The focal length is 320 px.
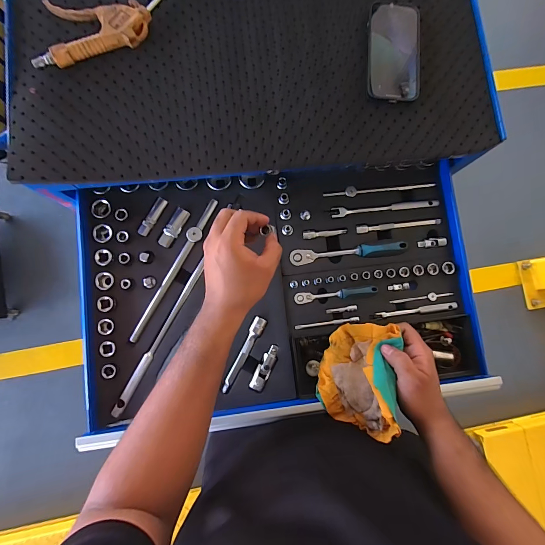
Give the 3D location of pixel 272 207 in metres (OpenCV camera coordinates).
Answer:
(0.000, -0.105, 0.511)

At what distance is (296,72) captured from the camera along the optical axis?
17.93 inches

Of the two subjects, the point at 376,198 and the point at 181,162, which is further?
the point at 376,198

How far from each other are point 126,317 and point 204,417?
0.21 meters

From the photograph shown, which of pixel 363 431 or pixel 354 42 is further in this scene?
pixel 354 42

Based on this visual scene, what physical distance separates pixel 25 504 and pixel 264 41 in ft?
6.39

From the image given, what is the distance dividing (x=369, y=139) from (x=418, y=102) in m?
0.09

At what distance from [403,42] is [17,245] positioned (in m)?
1.67

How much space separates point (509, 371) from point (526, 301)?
40.0cm

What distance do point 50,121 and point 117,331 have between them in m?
0.30

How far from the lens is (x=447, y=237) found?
20.57 inches

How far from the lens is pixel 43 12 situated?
450mm

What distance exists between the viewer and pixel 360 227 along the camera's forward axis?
514 millimetres

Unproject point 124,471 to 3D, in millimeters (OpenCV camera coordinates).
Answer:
(-140, 189, 306)

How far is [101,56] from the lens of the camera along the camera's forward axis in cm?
44.3

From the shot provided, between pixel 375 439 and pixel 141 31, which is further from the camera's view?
pixel 141 31

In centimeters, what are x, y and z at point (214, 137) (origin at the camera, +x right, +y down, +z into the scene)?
(-8.1, -18.8, 44.1)

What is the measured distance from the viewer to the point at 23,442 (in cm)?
140.9

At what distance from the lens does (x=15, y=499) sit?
1389 millimetres

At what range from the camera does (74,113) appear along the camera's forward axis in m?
0.43

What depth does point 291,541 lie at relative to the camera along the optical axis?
22.1cm
